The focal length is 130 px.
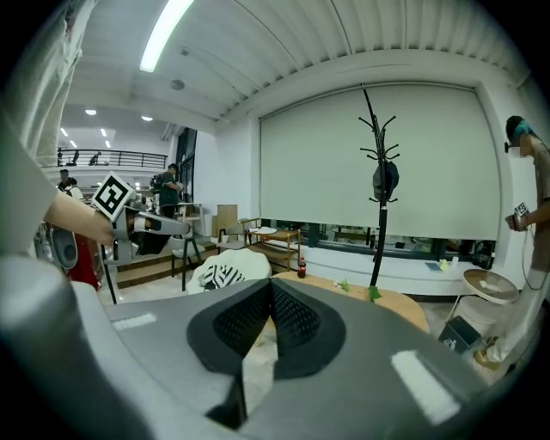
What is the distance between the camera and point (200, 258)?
140.4cm

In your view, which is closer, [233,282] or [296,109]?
[233,282]

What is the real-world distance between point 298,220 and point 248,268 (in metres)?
0.918

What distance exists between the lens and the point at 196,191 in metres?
3.236

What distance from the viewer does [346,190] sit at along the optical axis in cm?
137.5

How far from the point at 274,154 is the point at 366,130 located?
130.6cm

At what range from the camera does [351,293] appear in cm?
65.7

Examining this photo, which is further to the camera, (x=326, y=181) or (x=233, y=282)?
(x=326, y=181)

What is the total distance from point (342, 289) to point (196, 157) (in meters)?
4.119

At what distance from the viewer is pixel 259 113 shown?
1.913 metres

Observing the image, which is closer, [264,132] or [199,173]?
[264,132]

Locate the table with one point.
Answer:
[391,303]

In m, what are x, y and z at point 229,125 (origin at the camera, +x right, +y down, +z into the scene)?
(-0.860, -1.808, 2.267)

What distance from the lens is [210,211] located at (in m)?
2.796

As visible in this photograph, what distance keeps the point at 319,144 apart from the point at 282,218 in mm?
1144

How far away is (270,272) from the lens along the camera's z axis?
3.780ft

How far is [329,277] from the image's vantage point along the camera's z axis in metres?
1.362

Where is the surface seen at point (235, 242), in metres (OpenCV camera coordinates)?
(-0.508, 0.401, 1.794)
